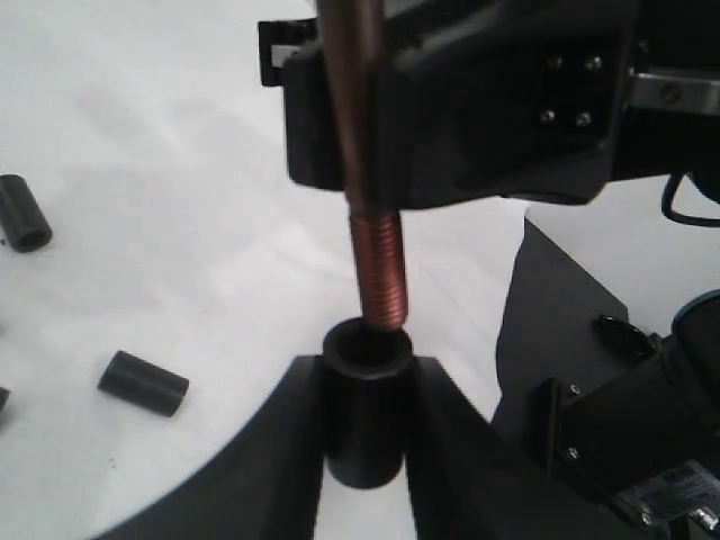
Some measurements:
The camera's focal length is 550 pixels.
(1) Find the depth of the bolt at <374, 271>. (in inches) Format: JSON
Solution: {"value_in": 4}
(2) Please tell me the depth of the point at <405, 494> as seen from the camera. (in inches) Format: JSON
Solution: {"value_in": 11}
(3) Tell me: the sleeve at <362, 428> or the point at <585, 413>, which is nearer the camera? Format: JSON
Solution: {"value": "sleeve at <362, 428>"}
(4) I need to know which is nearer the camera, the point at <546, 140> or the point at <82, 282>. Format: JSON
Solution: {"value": "point at <546, 140>"}
